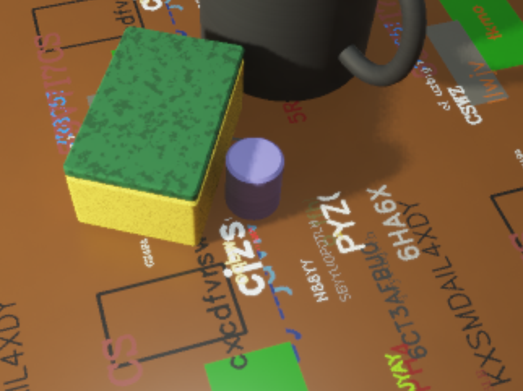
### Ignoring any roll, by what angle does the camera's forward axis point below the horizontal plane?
54 degrees

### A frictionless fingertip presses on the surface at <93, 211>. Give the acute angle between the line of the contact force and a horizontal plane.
0 degrees

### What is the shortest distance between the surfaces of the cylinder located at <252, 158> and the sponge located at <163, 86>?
5 millimeters

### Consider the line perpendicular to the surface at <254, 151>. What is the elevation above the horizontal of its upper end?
90 degrees

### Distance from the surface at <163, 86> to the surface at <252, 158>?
51 millimeters

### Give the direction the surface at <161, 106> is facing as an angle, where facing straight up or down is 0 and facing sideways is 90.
0 degrees

